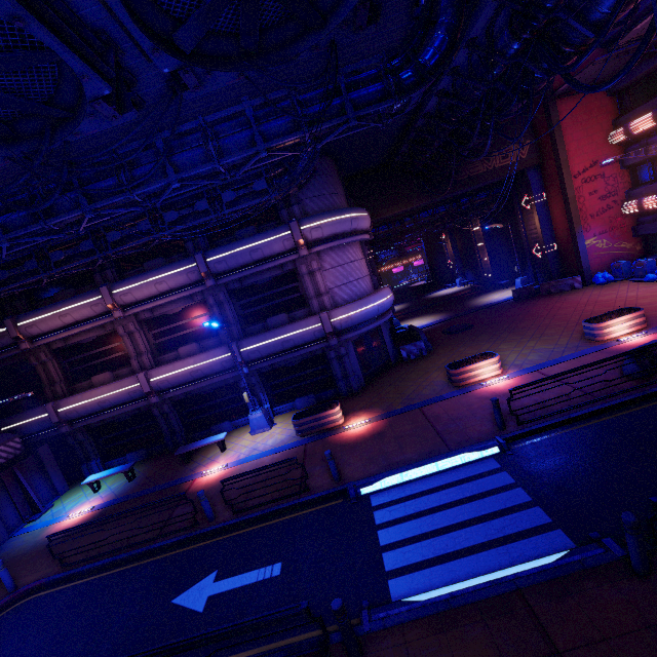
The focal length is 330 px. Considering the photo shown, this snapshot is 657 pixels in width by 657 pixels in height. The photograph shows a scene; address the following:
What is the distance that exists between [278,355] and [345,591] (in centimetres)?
1127

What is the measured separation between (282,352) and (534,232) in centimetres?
2242

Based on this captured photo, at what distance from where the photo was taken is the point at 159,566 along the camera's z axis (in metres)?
9.78

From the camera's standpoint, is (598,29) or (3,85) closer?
(3,85)

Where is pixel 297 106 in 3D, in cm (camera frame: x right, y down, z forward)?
(-86, -608, 899)

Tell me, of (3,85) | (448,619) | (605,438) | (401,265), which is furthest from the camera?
(401,265)

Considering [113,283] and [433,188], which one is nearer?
[113,283]

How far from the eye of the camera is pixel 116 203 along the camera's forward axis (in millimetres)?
9234

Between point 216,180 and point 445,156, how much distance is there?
1521 centimetres

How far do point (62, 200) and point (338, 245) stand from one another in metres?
11.5

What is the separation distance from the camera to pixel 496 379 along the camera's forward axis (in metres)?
13.8

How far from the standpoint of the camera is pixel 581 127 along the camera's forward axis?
21.8m

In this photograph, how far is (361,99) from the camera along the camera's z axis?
8656mm

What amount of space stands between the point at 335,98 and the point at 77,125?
6347mm

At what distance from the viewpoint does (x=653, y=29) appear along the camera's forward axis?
7578 millimetres

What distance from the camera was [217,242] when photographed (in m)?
16.8

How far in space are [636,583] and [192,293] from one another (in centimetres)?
1739

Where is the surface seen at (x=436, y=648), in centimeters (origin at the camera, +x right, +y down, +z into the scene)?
(178, 526, 541)

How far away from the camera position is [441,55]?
8.56 metres

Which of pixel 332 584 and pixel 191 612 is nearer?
pixel 332 584

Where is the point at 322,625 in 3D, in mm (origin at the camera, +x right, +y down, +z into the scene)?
(-96, 5036, 5566)

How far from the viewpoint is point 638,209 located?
21625mm

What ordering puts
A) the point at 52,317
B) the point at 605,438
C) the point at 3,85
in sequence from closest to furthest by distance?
the point at 3,85, the point at 605,438, the point at 52,317
